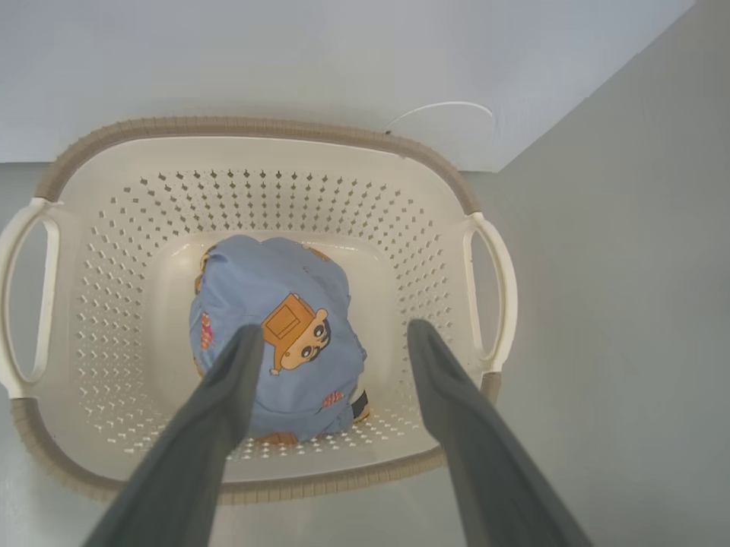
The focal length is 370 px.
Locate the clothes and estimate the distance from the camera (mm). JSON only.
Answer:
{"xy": [286, 289], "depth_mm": 247}

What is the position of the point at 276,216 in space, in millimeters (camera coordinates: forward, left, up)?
(342, 81, 52)

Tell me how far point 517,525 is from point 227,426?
5.9 cm

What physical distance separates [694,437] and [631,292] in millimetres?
183

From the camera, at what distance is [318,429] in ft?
0.887

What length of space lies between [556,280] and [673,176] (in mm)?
275

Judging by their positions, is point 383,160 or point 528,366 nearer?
point 383,160

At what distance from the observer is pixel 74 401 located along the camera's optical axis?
8.28 inches

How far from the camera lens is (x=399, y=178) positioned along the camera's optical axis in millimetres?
298

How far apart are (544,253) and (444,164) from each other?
0.779 feet

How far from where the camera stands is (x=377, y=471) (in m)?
0.218

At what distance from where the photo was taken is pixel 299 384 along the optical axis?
0.828ft

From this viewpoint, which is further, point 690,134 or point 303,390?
point 690,134

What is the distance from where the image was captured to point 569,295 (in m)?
0.443

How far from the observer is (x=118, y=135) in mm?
228

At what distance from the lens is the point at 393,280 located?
0.379 metres

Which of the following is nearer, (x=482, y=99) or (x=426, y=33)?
(x=426, y=33)

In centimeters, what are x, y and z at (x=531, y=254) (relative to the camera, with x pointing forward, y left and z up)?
(44.5, -19.3, 2.1)

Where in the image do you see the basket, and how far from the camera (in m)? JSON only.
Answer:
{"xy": [255, 153], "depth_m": 0.273}
